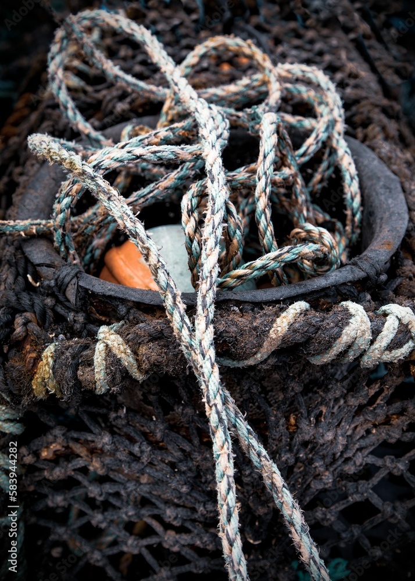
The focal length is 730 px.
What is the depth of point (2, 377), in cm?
45.8
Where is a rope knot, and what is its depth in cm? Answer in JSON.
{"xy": [322, 254], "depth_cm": 49.4}
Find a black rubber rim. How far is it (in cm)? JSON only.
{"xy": [360, 268], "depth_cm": 48.2}
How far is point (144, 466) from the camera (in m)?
0.49
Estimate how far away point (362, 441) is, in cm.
50.2
